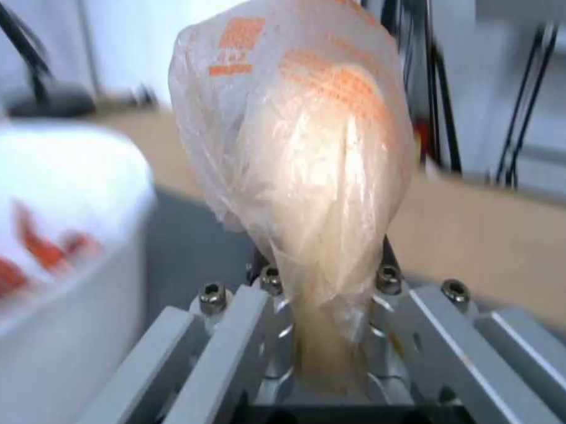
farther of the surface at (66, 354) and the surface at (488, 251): The surface at (488, 251).
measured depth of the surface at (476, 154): 244 centimetres.
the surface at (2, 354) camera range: 14 centimetres.
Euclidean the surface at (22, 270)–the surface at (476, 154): 286 centimetres.
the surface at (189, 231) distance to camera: 37 centimetres.
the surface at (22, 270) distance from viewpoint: 28 centimetres.
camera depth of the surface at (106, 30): 74 centimetres.
